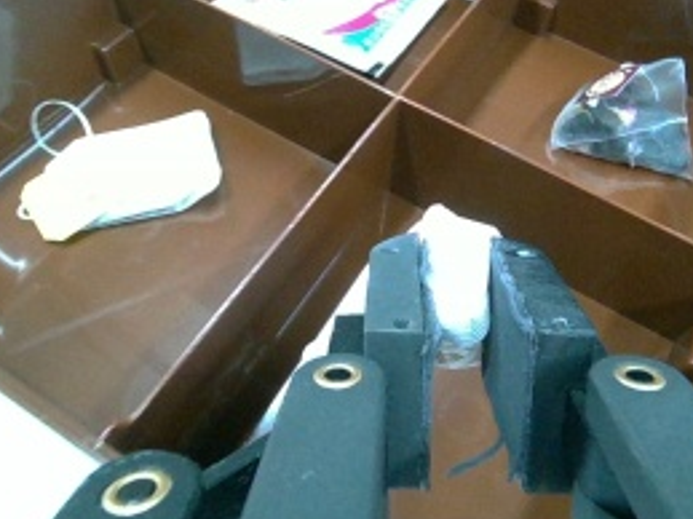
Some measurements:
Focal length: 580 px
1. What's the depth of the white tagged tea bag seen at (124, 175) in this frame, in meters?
Roughly 0.213 m.
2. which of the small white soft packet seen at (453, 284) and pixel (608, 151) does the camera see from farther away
Pixel (608, 151) is deeper.
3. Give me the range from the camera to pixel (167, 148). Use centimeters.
About 21.8 cm.
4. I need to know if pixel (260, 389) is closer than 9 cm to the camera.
no
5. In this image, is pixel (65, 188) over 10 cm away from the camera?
yes
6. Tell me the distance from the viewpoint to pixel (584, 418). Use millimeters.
That's 71 mm.
